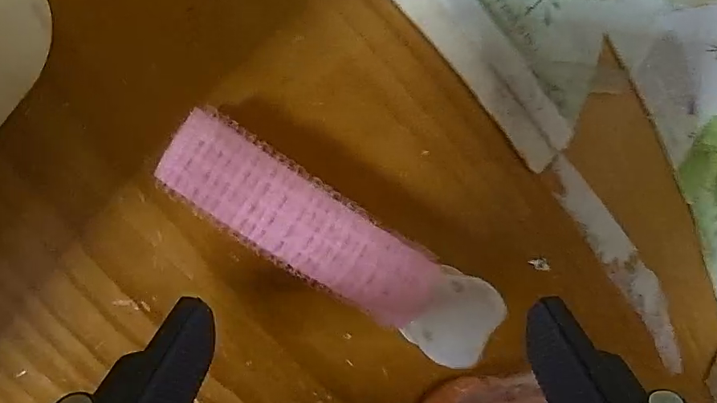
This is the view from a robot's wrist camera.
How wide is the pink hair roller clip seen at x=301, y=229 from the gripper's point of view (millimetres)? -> I'd estimate 24 millimetres.
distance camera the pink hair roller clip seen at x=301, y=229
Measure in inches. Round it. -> Maybe 5 inches.
